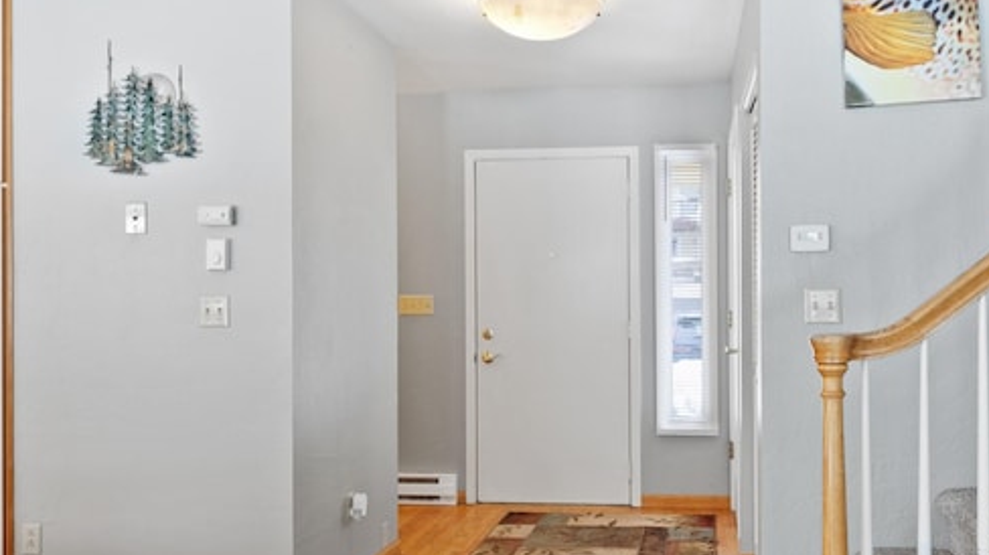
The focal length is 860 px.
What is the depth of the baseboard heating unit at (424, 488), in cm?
510.5
